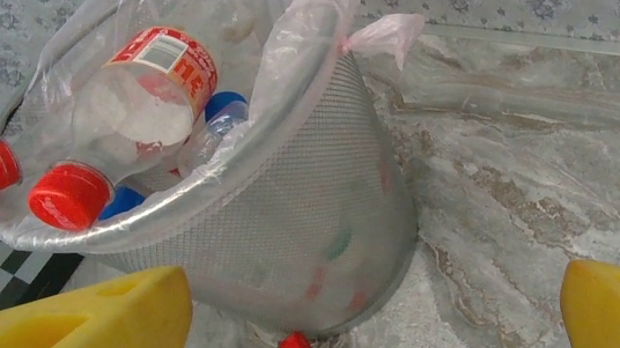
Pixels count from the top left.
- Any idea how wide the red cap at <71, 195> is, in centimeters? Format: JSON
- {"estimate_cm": 3.0}
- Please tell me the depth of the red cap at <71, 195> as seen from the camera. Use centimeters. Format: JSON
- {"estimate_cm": 20.2}
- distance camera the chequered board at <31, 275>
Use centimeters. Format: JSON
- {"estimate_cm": 55.9}
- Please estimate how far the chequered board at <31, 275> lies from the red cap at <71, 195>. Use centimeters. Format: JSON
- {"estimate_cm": 48.8}
